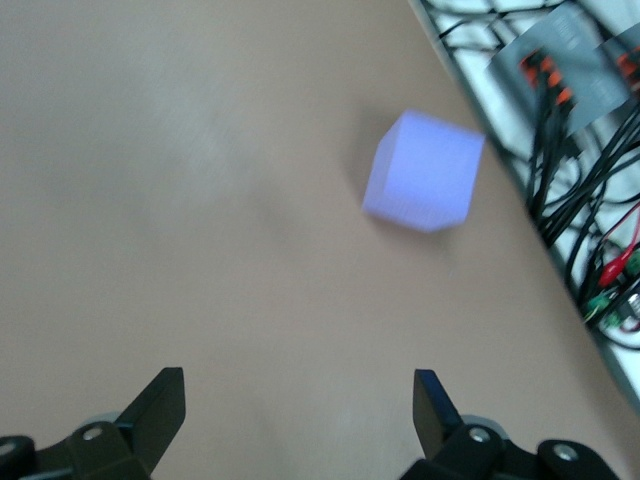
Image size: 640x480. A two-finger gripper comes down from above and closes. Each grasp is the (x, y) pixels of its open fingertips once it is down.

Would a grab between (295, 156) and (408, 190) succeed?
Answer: No

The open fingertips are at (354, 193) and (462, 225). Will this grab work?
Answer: Yes

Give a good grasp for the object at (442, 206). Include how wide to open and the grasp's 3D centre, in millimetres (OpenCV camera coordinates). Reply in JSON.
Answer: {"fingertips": [[376, 125], [418, 235]], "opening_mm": 87, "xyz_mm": [55, -47, 288]}

